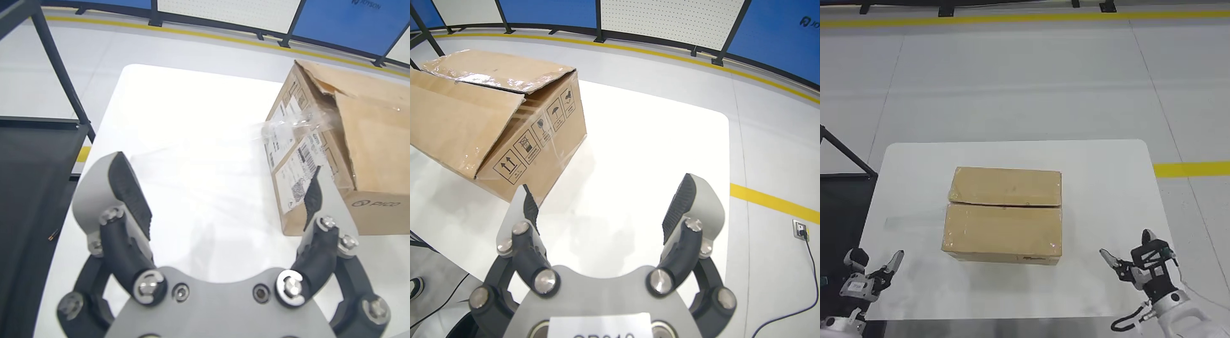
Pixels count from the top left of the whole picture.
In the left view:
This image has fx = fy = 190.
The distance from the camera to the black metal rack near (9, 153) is 53.3 cm.
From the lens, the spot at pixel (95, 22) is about 175.1 cm away.
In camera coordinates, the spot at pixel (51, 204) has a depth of 48.0 cm.
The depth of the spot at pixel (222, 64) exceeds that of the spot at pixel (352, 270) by 165.3 cm.
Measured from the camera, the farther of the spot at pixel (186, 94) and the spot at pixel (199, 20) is the spot at pixel (199, 20).
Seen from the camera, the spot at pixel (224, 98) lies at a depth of 47.5 cm.
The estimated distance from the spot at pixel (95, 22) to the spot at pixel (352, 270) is 246.3 cm.
